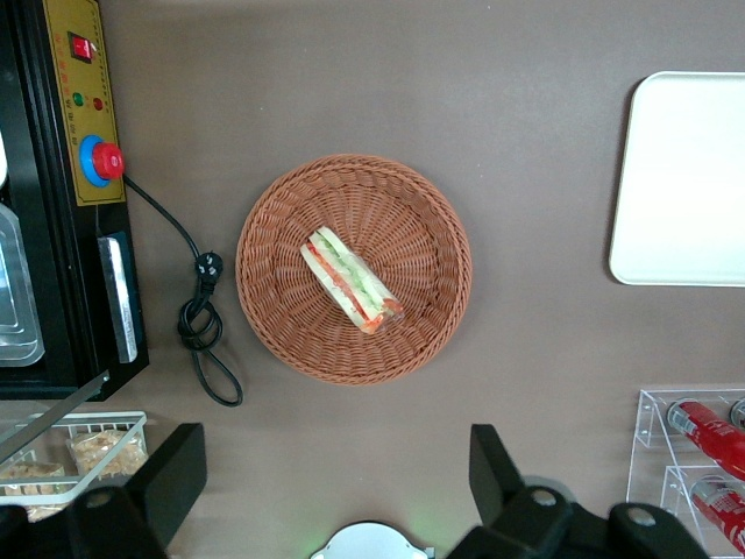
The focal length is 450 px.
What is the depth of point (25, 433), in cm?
39.8
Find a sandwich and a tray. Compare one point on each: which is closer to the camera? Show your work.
Sandwich: pixel (349, 280), depth ≈ 51.8 cm
Tray: pixel (687, 175), depth ≈ 57.6 cm
Compare the depths: 51.8 < 57.6
Closer: sandwich
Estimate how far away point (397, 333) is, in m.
0.62
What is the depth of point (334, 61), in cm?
55.1
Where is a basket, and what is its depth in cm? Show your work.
Location: (431, 233)
Opposite edges: (235, 270), (472, 270)
Span in pixels = 472 − 235 = 237 px
Actual span ≈ 29.1 cm
Depth = focal length × actual span ÷ span in pixels = 450 × 29.1 ÷ 237 = 55.3 cm
